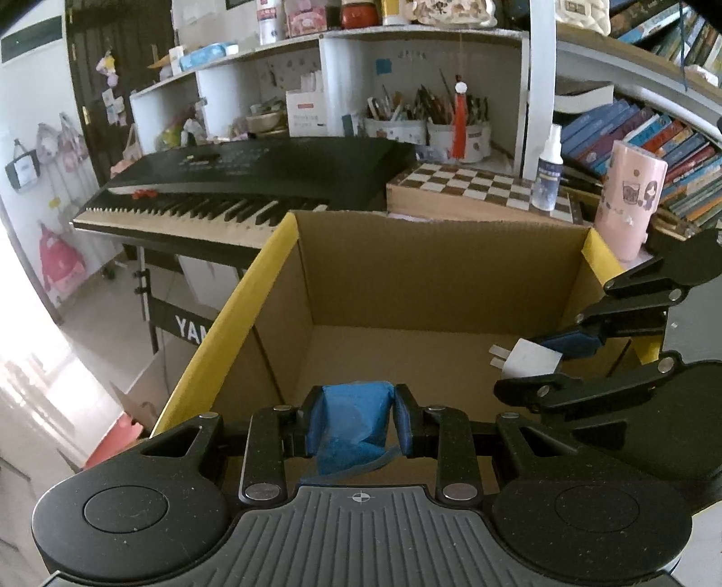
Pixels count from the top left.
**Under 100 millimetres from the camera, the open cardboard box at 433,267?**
no

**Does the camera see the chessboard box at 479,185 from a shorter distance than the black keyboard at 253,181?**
yes

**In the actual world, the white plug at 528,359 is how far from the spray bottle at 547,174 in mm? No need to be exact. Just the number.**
310

